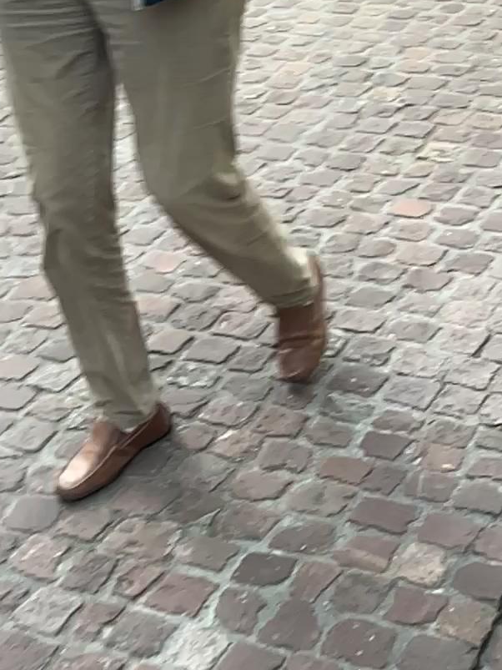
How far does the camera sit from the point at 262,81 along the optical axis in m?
4.05

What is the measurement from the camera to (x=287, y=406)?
253cm

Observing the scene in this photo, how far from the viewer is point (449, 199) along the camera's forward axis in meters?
3.24

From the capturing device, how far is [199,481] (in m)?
2.37

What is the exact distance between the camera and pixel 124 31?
2141mm

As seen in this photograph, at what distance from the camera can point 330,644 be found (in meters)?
1.99

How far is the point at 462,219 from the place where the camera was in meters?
3.15

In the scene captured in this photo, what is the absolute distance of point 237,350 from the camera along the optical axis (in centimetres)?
273

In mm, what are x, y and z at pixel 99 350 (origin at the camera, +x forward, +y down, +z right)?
(2413, 29, -268)

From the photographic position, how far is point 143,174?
7.44ft
